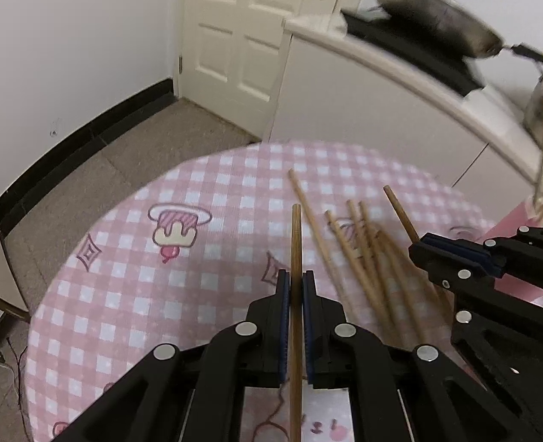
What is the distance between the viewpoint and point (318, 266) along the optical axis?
0.202 metres

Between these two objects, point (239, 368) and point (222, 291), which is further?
point (222, 291)

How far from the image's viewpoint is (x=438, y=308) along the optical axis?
19.0 centimetres

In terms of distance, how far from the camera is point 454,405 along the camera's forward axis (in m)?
0.046

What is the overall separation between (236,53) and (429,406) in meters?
1.297

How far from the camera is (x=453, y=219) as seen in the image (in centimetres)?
25.2

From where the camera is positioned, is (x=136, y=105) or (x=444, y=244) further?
(x=136, y=105)

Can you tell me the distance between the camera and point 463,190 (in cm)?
37.5

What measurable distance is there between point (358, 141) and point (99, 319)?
0.464m

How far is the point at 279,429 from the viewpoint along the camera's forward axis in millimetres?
132

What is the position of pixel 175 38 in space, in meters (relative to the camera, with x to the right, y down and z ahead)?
(-0.563, -1.002, 1.151)

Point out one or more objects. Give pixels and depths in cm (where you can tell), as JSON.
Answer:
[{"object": "pale wooden chopstick", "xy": [295, 240]}, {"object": "wok", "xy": [432, 12], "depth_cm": 28.7}, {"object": "white counter", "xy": [380, 89], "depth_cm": 36.1}, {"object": "white door", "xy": [243, 25], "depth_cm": 91.2}, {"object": "pink checked tablecloth", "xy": [144, 291], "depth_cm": 17.1}]

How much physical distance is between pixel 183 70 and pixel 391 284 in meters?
1.567

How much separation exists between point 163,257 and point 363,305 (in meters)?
0.156

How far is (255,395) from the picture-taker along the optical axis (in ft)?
0.471

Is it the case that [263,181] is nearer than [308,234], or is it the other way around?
[308,234]

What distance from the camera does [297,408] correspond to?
0.348 ft

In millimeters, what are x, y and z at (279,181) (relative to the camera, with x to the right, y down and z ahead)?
(7, -37, 244)
